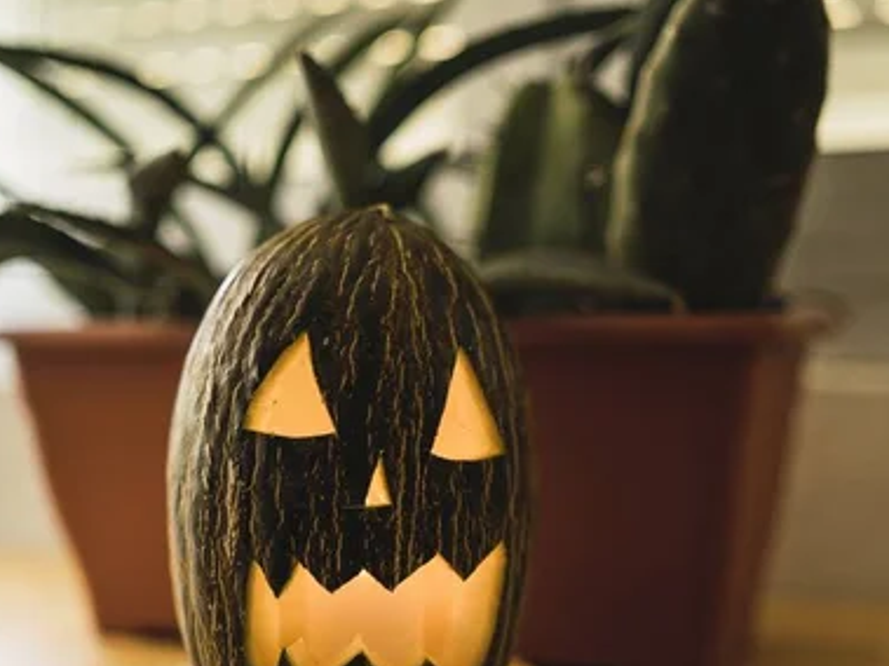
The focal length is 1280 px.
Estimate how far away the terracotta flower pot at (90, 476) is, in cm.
72.2
